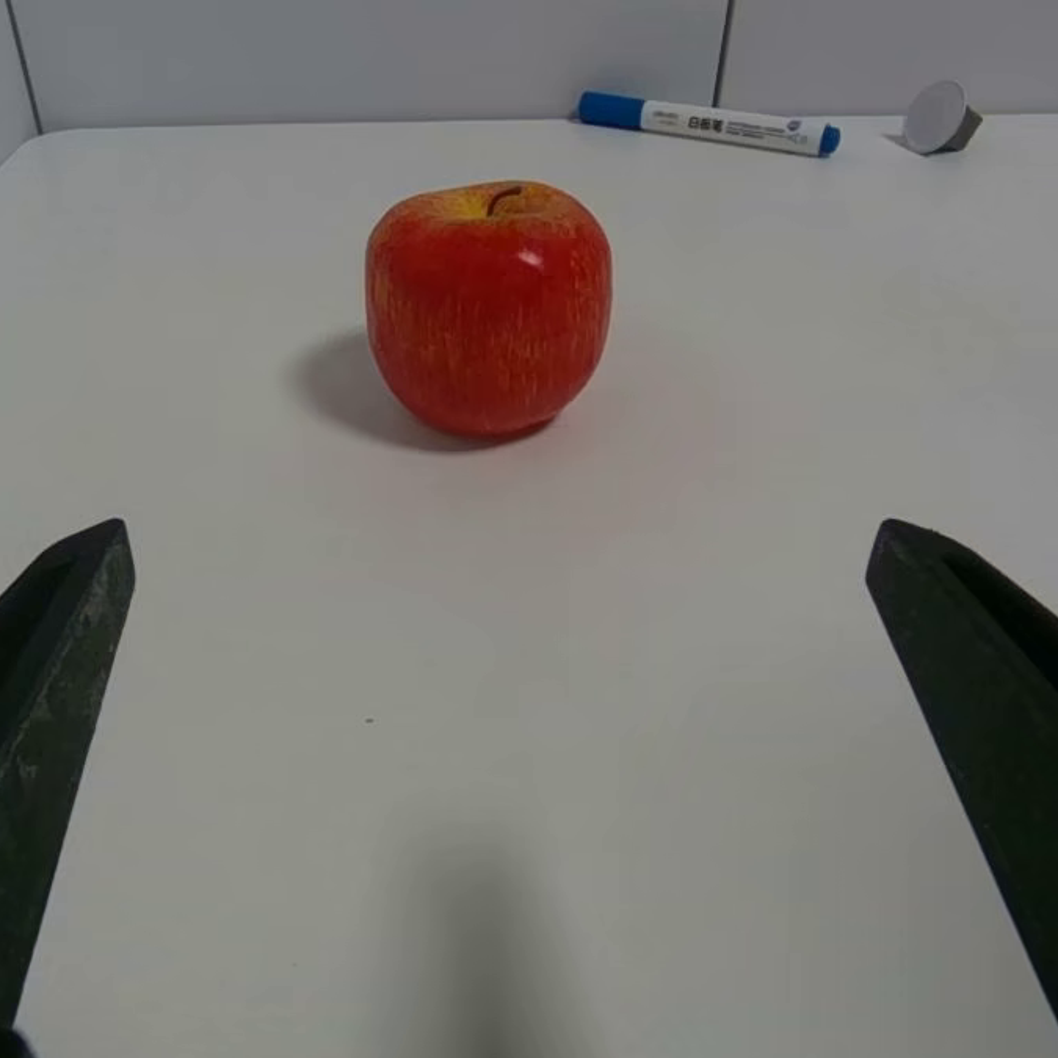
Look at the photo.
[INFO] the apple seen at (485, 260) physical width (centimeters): 8
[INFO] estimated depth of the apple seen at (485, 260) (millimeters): 314
